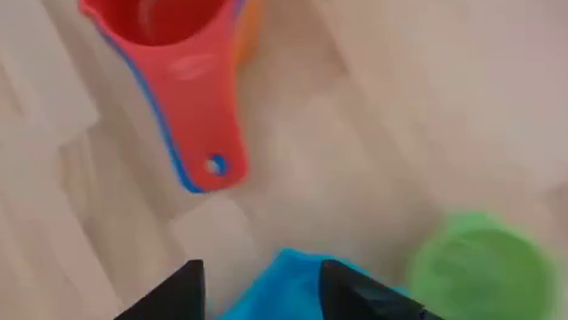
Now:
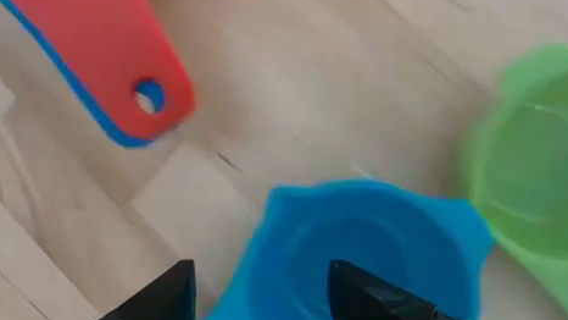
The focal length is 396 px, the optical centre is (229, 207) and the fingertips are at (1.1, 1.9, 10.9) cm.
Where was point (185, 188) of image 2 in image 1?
[213, 225]
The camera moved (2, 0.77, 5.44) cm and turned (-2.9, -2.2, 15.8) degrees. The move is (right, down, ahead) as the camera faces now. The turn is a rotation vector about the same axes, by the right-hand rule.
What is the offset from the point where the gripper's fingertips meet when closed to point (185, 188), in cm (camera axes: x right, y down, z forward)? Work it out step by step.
Same point in image 1: (213, 225)
Lens distortion: small
Corrected for the turn = (213, 225) rotated by (2.9, 2.2, -15.8) degrees = (231, 207)
Disparity in x = 231 − 185 = 46 px
Pixels from centre = 231 − 229 = 2 px
Depth = (focal length × move right − pixels from centre × move ahead) ÷ disparity = (396 × 2 − 2 × 5.44) ÷ 46 = (792 − 10.88) ÷ 46 = 781.12 ÷ 46 = 17.0 cm
Right of the camera = (x − centre x) × depth ÷ focal length = (185 − 229) × 17.0 ÷ 396 = -1.9 cm
Down from the camera = (y − centre y) × depth ÷ focal length = (188 − 207) × 17.0 ÷ 396 = -0.8 cm
Offset = (right, down, depth) − fingertips = (-1.9, -0.8, 17.0) − (1.1, 1.9, 10.9) = (-3.0, -2.7, 6.1) cm
Would the fingertips close on that exact spot? no
